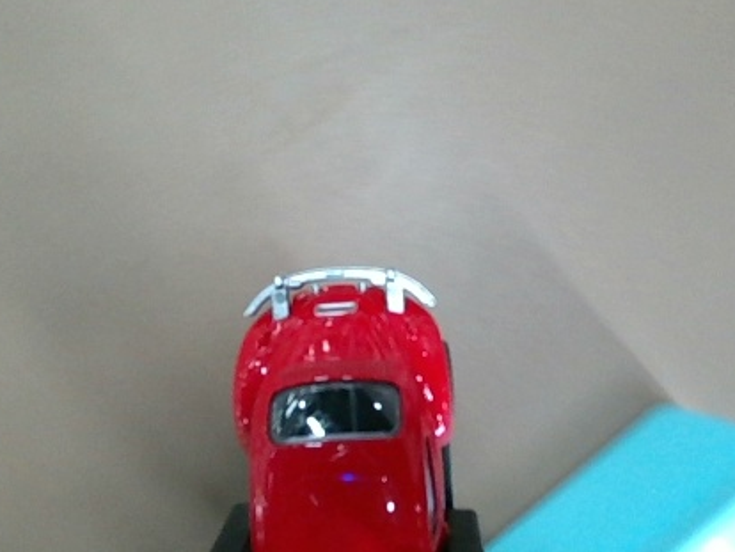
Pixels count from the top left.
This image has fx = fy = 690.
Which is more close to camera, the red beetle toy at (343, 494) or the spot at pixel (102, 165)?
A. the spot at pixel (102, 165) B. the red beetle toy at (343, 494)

B

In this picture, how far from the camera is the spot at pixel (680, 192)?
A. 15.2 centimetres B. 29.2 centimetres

B

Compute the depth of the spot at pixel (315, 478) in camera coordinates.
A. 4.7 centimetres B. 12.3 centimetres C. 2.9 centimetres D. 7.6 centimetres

B

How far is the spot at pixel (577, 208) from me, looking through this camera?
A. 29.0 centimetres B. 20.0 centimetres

A

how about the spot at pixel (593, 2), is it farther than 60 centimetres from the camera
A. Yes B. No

B

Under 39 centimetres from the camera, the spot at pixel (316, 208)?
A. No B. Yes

B

